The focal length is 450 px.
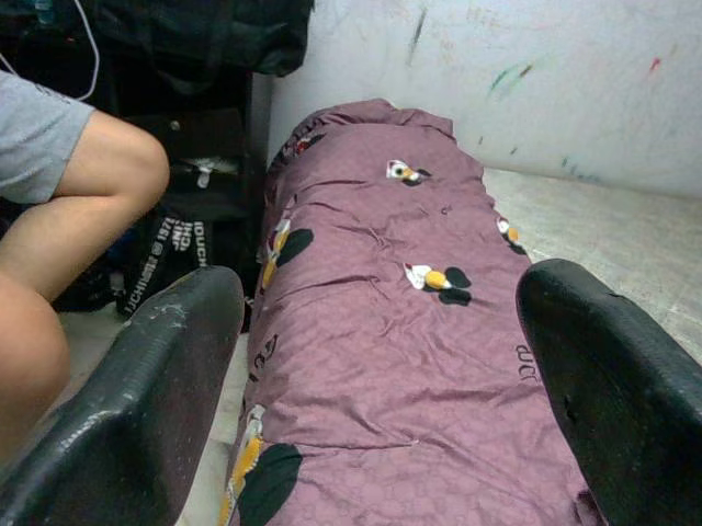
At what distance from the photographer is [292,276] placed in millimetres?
769

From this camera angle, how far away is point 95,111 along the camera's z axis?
73.8 centimetres

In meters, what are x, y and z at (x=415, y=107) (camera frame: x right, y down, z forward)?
(0.189, -0.471, 1.358)

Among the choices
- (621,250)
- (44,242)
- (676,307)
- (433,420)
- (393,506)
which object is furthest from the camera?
(621,250)

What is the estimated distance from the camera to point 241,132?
3.353ft

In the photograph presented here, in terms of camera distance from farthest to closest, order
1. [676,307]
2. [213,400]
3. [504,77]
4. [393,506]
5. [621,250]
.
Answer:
[504,77] > [621,250] > [676,307] > [393,506] > [213,400]

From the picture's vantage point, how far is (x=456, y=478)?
1.509 feet

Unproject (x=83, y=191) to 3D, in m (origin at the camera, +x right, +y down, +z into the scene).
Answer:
(-0.441, -0.116, 0.727)

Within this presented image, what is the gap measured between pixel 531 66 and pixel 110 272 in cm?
131.7

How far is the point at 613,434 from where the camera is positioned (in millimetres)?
69

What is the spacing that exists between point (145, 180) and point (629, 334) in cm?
83.2

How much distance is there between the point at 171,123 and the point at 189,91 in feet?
0.350

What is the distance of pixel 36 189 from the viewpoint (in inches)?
27.13

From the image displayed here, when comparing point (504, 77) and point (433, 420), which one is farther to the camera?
point (504, 77)

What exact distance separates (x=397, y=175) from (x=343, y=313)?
563 millimetres

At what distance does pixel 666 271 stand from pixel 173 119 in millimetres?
1171

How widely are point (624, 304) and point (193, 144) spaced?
107.6 cm

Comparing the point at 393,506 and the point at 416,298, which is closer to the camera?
the point at 393,506

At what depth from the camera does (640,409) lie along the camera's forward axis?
0.204 ft

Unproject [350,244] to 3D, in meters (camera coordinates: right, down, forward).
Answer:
(-0.005, -0.032, 0.838)

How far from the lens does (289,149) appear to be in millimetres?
1296

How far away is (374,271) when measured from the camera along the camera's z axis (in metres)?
0.775

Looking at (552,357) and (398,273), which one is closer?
(552,357)
